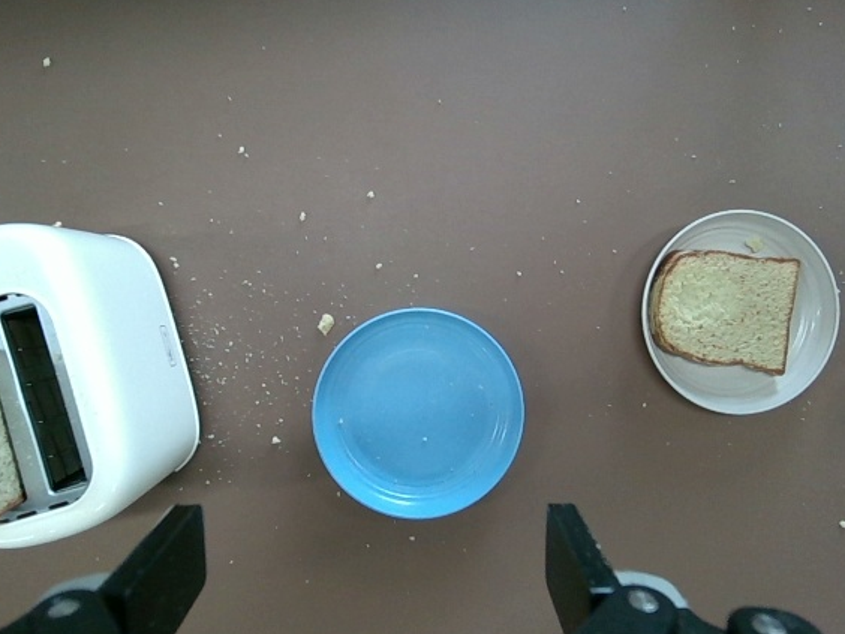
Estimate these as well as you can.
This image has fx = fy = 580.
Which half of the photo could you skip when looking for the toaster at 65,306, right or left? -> right
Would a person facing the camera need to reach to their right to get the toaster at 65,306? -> yes
